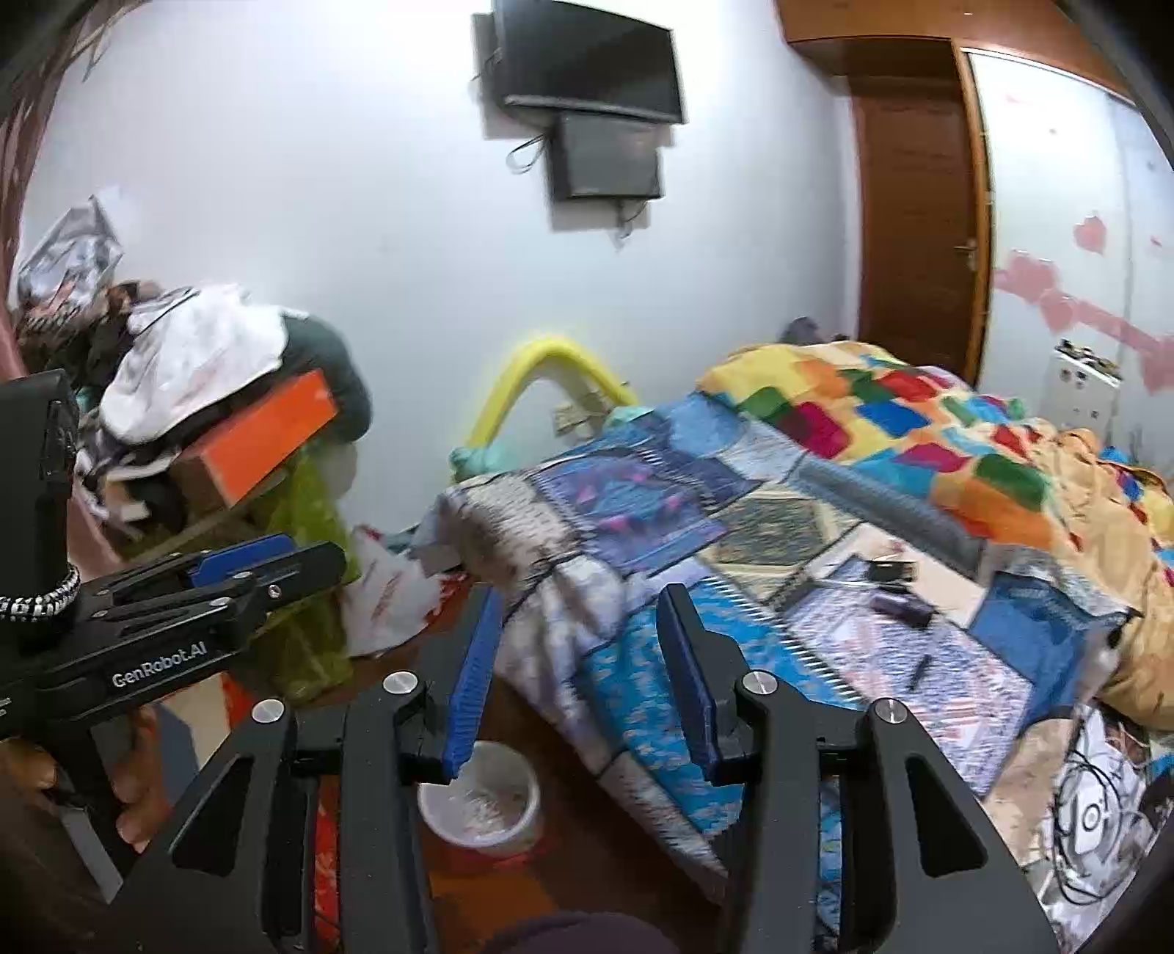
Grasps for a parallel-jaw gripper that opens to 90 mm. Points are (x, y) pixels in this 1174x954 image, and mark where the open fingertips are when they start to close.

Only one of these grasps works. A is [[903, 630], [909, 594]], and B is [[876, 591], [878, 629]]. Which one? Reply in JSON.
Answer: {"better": "A", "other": "slips"}

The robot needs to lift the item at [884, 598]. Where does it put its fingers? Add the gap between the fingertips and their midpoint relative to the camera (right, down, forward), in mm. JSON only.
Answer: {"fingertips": [[902, 593], [908, 631]], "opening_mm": 61, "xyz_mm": [383, 145, 404]}

